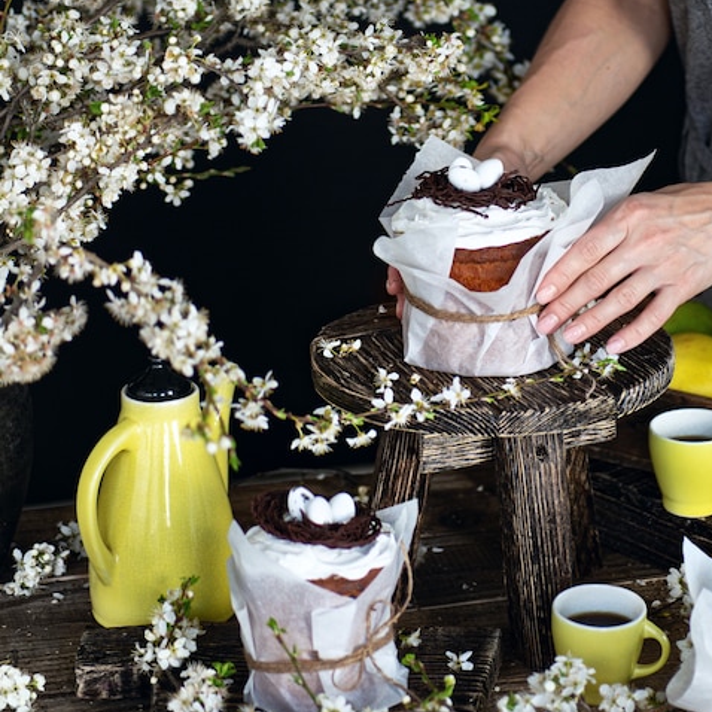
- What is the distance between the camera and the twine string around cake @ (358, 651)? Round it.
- 1.4 m
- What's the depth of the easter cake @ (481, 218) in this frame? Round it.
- 1.5 m
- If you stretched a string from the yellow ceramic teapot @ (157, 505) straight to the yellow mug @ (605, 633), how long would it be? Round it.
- 0.4 m
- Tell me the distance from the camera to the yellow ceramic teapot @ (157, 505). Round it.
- 1.5 m
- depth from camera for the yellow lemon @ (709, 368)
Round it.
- 1.7 m
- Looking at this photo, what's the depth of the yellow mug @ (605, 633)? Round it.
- 1.5 m
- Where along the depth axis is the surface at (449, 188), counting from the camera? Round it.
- 1.5 m
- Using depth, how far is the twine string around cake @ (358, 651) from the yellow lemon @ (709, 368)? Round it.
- 0.5 m
